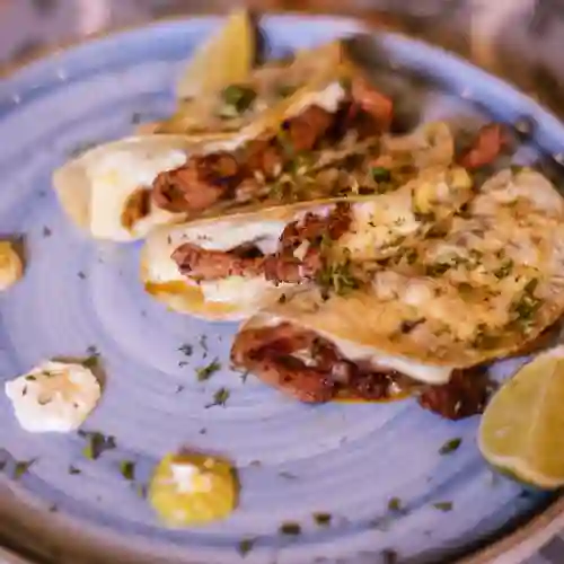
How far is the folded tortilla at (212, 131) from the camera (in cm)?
50.7
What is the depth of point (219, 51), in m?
0.528
